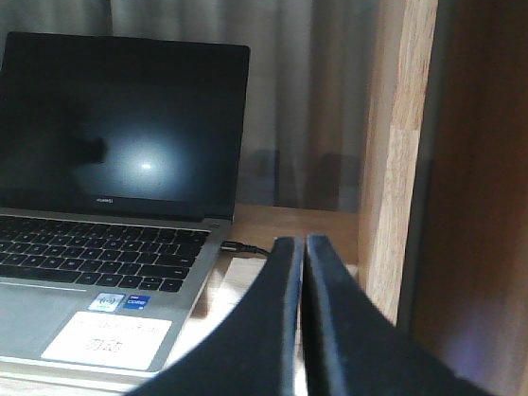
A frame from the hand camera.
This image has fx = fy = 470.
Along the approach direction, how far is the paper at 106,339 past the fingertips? ~180 mm.
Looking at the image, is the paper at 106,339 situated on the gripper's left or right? Left.
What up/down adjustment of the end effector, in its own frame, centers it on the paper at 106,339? Down by 185 mm.
